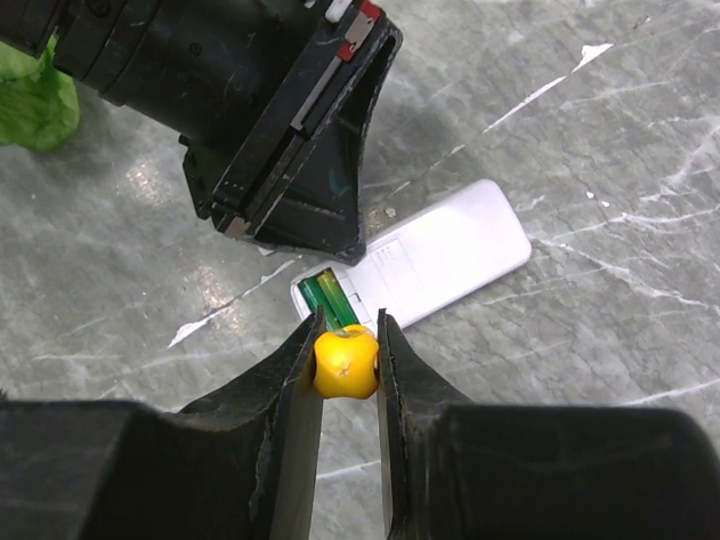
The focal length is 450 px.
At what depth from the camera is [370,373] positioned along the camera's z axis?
0.095 m

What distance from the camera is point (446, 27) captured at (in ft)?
0.915

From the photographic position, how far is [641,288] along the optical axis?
0.865 feet

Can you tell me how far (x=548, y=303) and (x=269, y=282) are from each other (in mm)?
166

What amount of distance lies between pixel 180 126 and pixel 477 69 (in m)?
0.195

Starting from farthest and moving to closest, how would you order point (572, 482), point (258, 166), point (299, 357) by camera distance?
point (258, 166), point (299, 357), point (572, 482)

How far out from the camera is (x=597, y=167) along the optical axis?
27.0 cm

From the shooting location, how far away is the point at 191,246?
27.1 centimetres

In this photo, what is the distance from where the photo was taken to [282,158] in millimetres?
166

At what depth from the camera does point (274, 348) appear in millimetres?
265

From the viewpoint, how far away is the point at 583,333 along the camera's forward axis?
0.859 feet

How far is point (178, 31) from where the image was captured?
0.136 metres

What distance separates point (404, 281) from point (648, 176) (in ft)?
0.544

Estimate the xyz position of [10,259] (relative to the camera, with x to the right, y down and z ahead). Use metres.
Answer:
(-0.212, -0.006, 0.272)

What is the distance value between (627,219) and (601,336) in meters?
0.072

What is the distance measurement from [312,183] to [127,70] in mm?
82

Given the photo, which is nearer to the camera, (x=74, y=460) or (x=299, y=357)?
(x=74, y=460)

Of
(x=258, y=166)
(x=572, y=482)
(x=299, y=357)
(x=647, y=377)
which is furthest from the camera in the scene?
(x=647, y=377)

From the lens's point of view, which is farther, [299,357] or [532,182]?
[532,182]

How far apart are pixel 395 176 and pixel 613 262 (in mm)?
141

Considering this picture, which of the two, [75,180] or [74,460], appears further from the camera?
[75,180]

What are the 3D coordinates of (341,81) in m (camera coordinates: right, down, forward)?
(-0.006, -0.066, 0.158)

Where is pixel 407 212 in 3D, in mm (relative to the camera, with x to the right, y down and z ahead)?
(29, -34, 270)
